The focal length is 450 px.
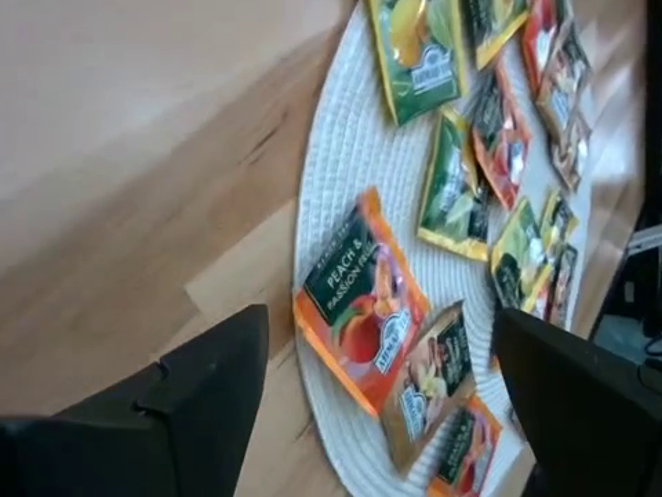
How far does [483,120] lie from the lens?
0.762 feet

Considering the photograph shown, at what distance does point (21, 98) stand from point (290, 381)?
0.383 ft

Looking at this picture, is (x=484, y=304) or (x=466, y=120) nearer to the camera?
(x=466, y=120)

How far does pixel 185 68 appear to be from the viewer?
123 millimetres

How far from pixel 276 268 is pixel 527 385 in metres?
0.090

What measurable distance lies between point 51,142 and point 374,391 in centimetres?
14.4

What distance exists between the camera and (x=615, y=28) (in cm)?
41.7

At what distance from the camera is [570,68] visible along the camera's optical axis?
12.51 inches

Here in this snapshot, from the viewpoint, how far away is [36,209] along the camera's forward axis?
103 millimetres

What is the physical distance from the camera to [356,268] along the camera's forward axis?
175 millimetres

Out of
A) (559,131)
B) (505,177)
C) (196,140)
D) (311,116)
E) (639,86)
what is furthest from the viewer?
(639,86)

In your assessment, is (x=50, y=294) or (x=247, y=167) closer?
(x=50, y=294)

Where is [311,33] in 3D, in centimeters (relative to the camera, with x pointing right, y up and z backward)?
(-0.7, 7.2, -15.1)

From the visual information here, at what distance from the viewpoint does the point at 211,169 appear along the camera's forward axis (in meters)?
0.132

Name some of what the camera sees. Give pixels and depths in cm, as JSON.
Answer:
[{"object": "orange peach packet", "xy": [357, 300], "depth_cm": 17.7}]

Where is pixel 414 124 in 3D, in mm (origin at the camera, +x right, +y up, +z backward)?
(38, 55, -199)

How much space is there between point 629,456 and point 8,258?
0.406 feet

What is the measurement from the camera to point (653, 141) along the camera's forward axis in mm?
586
